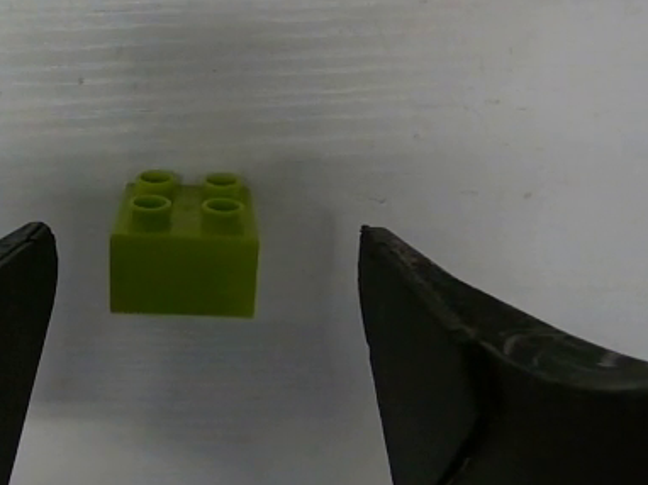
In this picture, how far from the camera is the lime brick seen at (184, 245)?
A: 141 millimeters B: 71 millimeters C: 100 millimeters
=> A
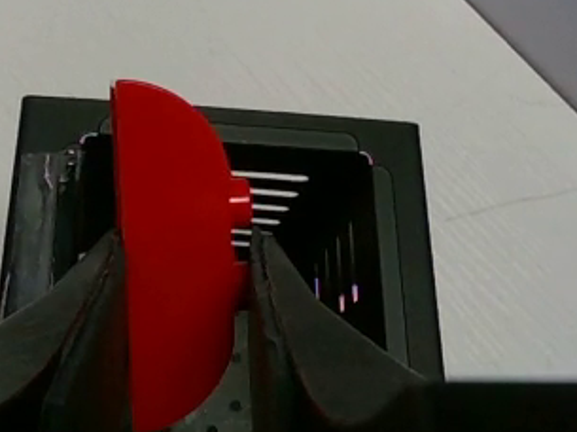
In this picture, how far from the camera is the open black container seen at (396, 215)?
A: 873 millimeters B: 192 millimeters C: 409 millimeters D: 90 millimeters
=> B
